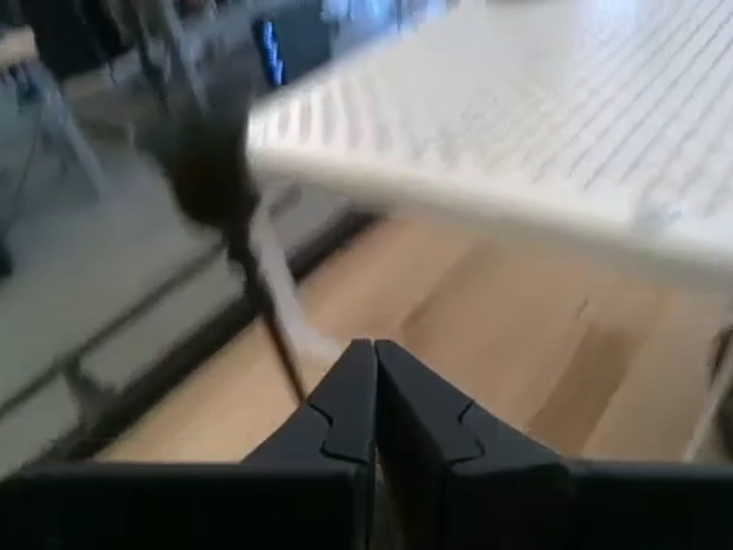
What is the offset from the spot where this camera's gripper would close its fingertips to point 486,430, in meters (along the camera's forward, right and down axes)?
(-0.043, 0.014, 0.000)

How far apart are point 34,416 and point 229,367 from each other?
1462mm

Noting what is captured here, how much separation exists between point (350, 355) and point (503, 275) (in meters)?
0.32

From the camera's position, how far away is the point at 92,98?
3816mm

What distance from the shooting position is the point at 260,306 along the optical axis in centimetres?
16.0

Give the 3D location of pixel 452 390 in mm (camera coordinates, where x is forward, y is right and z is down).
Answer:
(80, 14, 18)

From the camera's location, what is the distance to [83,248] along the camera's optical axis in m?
2.18

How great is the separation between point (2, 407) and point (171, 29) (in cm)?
232.1

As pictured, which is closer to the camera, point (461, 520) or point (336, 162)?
point (461, 520)

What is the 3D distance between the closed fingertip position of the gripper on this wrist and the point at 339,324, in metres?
0.28

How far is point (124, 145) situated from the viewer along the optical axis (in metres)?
3.08

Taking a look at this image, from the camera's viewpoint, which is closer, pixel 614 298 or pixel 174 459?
pixel 174 459

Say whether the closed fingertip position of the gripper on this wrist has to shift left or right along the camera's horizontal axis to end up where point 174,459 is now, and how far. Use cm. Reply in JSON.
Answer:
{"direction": "left", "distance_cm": 12.4}

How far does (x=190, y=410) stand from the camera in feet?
1.09

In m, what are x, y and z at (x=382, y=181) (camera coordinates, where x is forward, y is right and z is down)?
(0.198, 0.006, -0.037)

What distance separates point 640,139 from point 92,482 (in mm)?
193

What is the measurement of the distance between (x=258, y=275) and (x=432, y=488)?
4.16 inches

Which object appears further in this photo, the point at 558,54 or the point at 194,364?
the point at 194,364

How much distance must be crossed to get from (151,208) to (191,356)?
2.21 m

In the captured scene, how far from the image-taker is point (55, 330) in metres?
1.75

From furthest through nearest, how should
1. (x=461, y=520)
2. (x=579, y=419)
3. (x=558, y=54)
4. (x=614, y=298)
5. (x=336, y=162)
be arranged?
1. (x=614, y=298)
2. (x=579, y=419)
3. (x=558, y=54)
4. (x=336, y=162)
5. (x=461, y=520)

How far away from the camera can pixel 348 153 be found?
213 mm

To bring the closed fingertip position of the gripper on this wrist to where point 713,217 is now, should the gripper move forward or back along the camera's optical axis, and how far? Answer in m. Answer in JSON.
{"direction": "forward", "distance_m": 0.030}

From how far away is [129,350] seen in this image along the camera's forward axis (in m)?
1.58

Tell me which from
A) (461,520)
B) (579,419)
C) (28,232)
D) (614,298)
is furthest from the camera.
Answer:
(28,232)

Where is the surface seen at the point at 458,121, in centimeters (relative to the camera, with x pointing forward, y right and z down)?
(21.6, 3.9, -6.6)

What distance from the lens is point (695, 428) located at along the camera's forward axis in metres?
0.27
